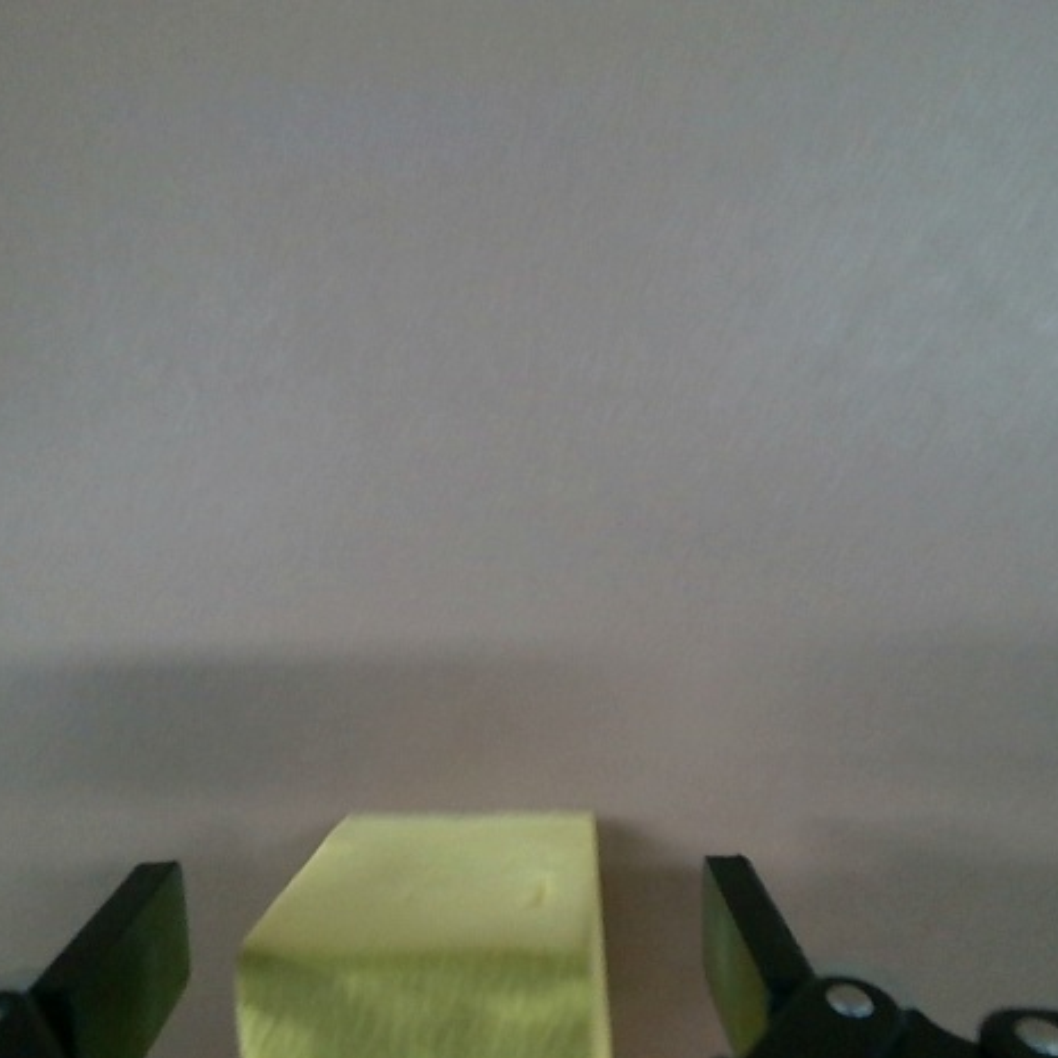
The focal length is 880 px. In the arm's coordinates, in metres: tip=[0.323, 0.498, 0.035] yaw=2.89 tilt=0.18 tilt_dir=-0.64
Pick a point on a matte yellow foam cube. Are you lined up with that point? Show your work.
Matte yellow foam cube: at (428, 959)
Where the gripper would land: (447, 870)
Gap right in the picture ≈ 0.005 m (as if seen from straight overhead; perspective puts the point's pixel left of the landing spot)
Gap up in the picture ≈ -0.002 m
Picture right, in the arm's axes = (cos(yaw), sin(yaw)) = (cos(2.89), sin(2.89)) = (-0.969, 0.249)
Picture up, in the arm's axes = (-sin(yaw), cos(yaw)) = (-0.249, -0.969)
Move = gap right × picture right + gap up × picture up = 0.005 × (-0.969, 0.249) + (-0.002) × (-0.249, -0.969) = (-0.004, 0.003) m
Target = tip + move = (0.323, 0.498) + (-0.004, 0.003) = (0.319, 0.501) m
Distance to move = √((-0.004)² + 0.003²) = 0.005 m
Lined up (within 0.02 m)? 0.005 < 0.02, so yes
